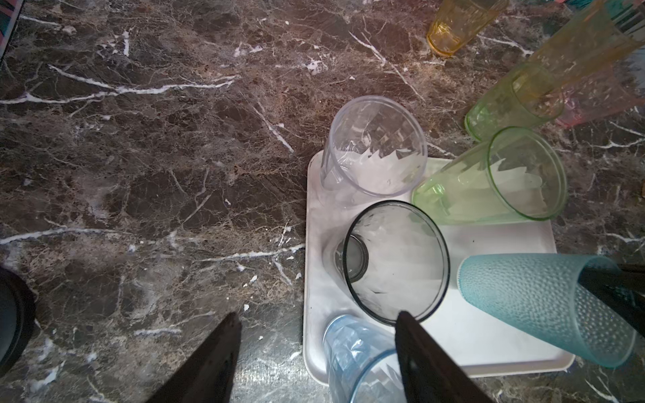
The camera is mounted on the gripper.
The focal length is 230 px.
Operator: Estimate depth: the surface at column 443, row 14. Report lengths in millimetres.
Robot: 362 mm
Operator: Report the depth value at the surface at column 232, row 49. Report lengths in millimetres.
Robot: 343 mm
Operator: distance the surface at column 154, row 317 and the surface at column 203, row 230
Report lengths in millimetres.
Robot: 101 mm
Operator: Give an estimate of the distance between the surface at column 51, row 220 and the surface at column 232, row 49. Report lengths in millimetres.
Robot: 305 mm
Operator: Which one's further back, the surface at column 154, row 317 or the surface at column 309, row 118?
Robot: the surface at column 309, row 118
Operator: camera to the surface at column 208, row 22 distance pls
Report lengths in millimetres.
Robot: 346 mm
